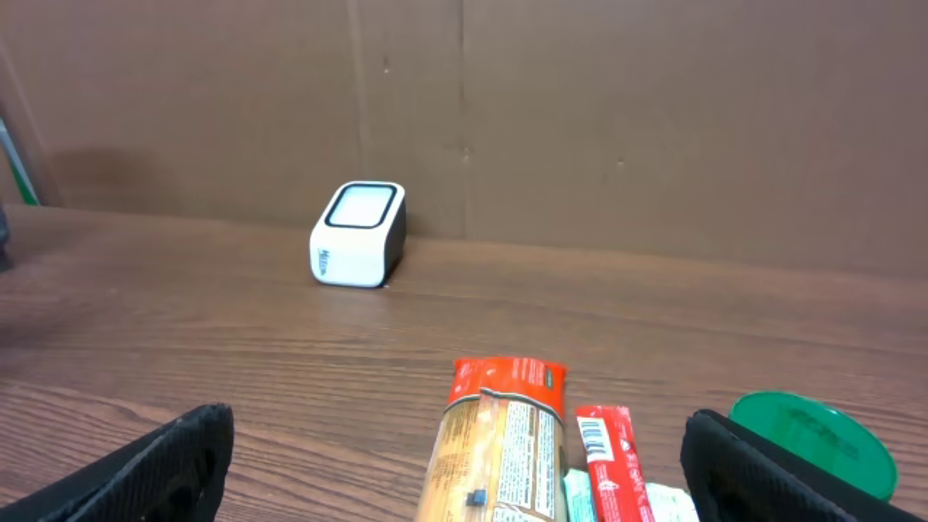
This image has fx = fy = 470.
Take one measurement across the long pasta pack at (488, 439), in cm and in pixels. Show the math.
Actual span ≈ 7.9 cm
Edge pixels: (437, 439), (563, 439)
Apparent span = 563 - 437 = 126 px
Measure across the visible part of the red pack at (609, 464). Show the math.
Actual span ≈ 2.8 cm
Edge pixels: (589, 469), (637, 459)
Apparent span = √((637 - 589)² + (469 - 459)²) = 49 px
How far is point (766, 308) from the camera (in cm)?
47.7
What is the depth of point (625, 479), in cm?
25.0
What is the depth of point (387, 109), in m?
0.614
